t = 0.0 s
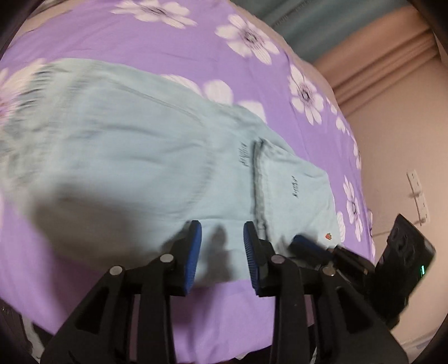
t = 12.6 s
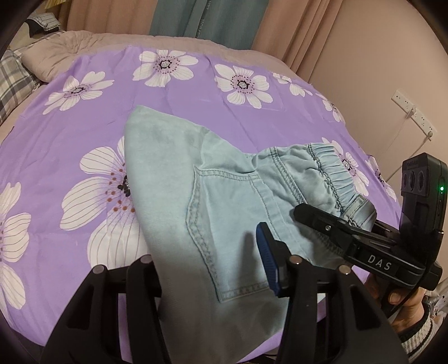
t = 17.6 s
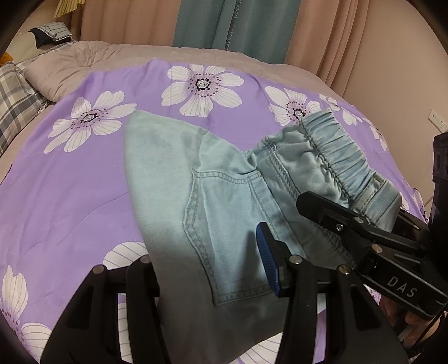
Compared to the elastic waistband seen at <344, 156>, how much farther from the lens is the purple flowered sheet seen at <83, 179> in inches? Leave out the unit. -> 2.9
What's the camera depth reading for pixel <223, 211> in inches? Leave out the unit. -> 5.0
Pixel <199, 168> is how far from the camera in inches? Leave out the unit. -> 5.0
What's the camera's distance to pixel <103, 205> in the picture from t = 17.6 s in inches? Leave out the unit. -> 6.9
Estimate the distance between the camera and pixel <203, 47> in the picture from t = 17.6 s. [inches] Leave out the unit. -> 34.2
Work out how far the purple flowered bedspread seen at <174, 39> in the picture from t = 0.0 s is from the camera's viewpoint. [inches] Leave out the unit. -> 9.2
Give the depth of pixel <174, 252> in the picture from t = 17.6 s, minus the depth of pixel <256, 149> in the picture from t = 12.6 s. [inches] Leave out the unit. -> -10.5
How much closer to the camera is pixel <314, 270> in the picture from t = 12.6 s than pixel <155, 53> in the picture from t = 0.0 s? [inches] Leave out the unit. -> 4.9
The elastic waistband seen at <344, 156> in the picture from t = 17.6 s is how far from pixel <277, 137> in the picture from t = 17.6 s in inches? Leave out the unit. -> 2.7
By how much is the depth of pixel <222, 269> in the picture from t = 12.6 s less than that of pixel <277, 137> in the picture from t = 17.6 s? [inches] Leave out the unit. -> 2.1
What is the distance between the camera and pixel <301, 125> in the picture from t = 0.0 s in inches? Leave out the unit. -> 16.4
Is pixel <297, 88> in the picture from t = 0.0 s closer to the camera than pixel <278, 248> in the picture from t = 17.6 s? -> no
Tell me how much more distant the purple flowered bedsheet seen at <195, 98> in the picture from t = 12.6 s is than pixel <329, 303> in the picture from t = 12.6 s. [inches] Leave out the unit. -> 14.4
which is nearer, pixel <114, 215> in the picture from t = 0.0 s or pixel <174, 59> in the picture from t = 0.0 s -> pixel <114, 215> in the picture from t = 0.0 s
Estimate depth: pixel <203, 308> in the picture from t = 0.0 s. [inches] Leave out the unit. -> 4.3
